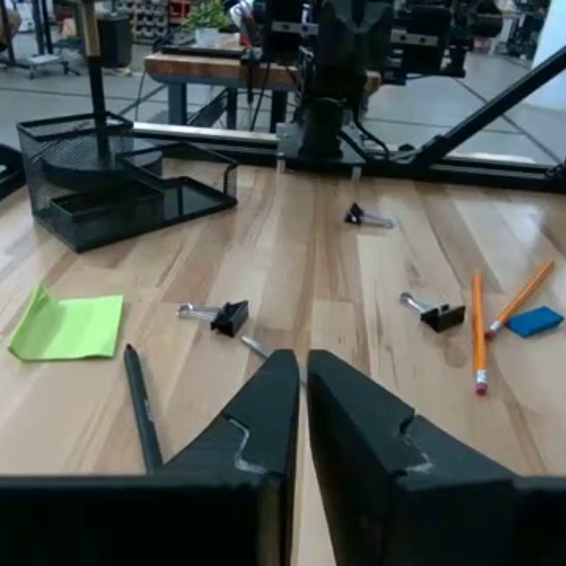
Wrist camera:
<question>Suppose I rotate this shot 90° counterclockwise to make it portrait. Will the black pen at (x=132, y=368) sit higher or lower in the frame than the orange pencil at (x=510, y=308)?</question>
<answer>lower</answer>
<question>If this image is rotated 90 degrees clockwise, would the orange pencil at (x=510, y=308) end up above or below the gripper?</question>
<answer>below</answer>
